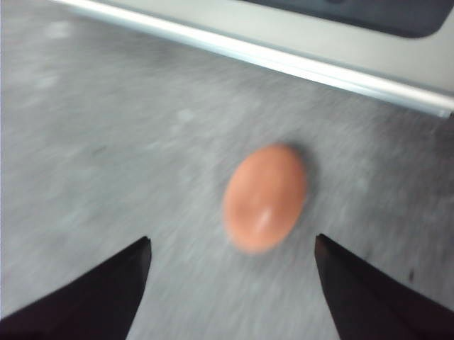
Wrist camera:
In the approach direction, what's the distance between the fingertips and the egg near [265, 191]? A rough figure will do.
43 mm forward.
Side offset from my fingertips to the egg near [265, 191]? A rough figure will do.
Close to 16 mm to the right.
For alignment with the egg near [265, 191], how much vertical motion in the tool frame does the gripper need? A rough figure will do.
Approximately 3 mm up.
